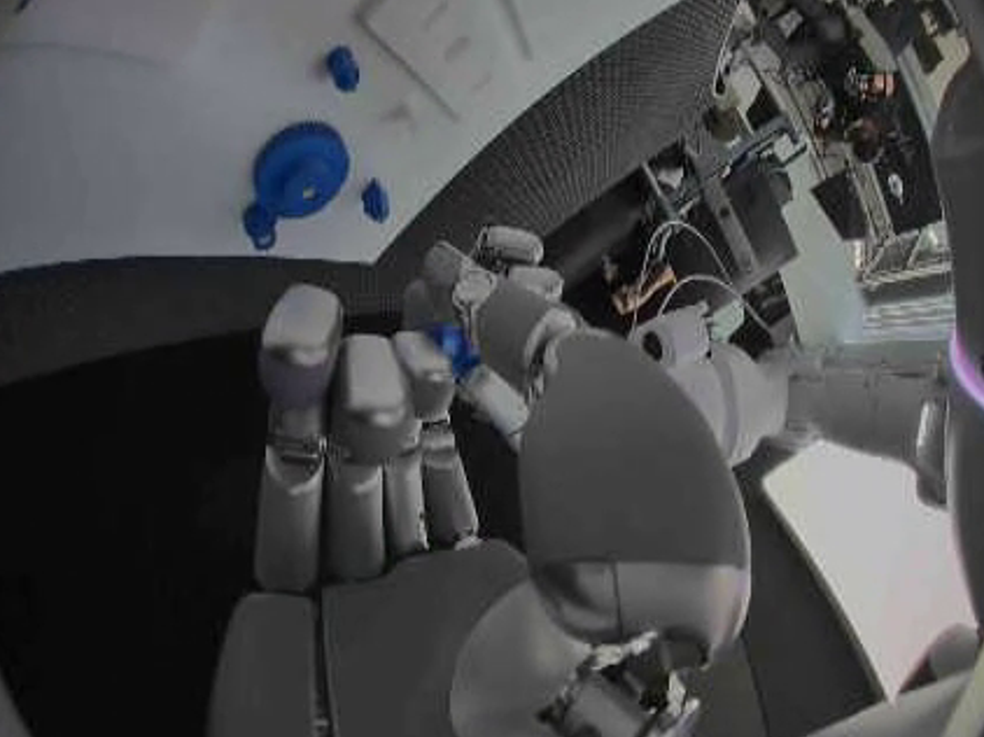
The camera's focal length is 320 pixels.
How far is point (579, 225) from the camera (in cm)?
133.7
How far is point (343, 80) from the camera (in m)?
0.12
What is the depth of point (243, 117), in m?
0.12
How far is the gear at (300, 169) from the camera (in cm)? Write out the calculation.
Physical size ≈ 4.9 cm
Endpoints: (300, 122), (300, 218)
Size in pixels = 218 − 122 = 96 px
Distance = focal length × physical size ÷ size in pixels = 320 × 4.9 ÷ 96 = 16.3 cm
